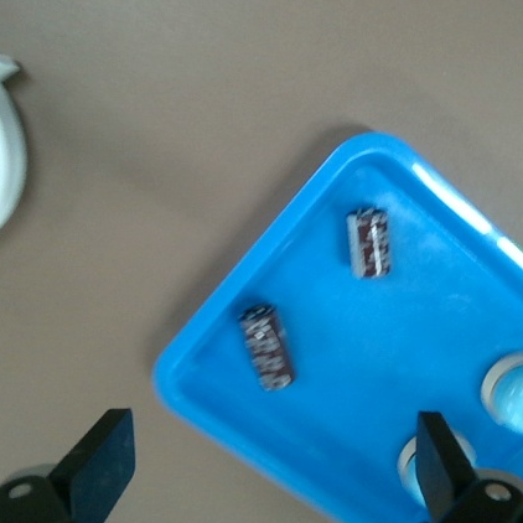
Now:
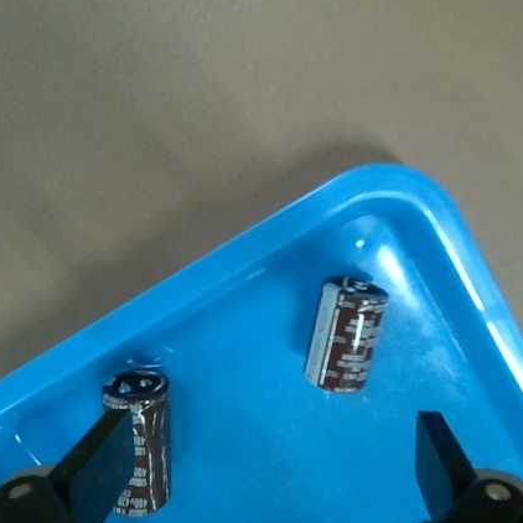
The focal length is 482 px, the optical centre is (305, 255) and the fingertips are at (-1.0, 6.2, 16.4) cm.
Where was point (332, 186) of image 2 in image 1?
[332, 158]
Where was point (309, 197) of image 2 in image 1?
[321, 170]
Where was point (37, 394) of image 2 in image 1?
[200, 338]
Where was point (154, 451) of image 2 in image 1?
[281, 345]
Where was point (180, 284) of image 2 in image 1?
[264, 244]
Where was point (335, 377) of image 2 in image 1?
[370, 269]
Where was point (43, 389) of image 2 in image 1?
[202, 335]
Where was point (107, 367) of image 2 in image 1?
[234, 310]
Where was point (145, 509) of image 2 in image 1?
[287, 382]
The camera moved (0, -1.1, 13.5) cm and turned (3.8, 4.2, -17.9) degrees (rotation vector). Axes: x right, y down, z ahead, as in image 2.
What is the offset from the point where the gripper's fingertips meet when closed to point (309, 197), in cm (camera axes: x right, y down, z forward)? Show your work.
Same point in image 1: (321, 170)
Lens distortion: small
Corrected for the turn = (321, 170) rotated by (-3.8, -4.2, 17.9) degrees = (306, 206)
Parallax in y = 206 - 197 = 9 px, too small to triangulate
Estimated depth ~ 18.8 cm
Right of the camera = (x - centre x) * depth / focal length = (309 - 305) * 18.8 / 482 = 0.2 cm
Down from the camera = (y - centre y) * depth / focal length = (197 - 255) * 18.8 / 482 = -2.3 cm
Offset = (right, down, depth) - fingertips = (0.2, -2.3, 18.8) - (-1.0, 6.2, 16.4) = (1.2, -8.5, 2.4) cm
If I closed now, would that point be between the fingertips? no
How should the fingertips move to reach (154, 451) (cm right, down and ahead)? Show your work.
Same point in image 1: (281, 345)
Lens distortion: small
Corrected for the turn = (281, 345) rotated by (-3.8, -4.2, 17.9) degrees = (213, 361)
Parallax in y = 361 - 451 = -90 px
Pixels from centre = 361 - 255 = 106 px
Depth = (focal length * move down - pixels from centre * move ahead) / parallax = (482 * (-1.1) - 106 * 13.5) / (-90) = (-530.2 - 1431) / (-90) = -1961.2 / (-90) = 21.8 cm
Right of the camera = (x - centre x) * depth / focal length = (154 - 305) * 21.8 / 482 = -6.8 cm
Down from the camera = (y - centre y) * depth / focal length = (451 - 255) * 21.8 / 482 = 8.9 cm
Offset = (right, down, depth) - fingertips = (-6.8, 8.9, 21.8) - (-1.0, 6.2, 16.4) = (-5.8, 2.7, 5.4) cm
If I closed now, would that point be between the fingertips? no
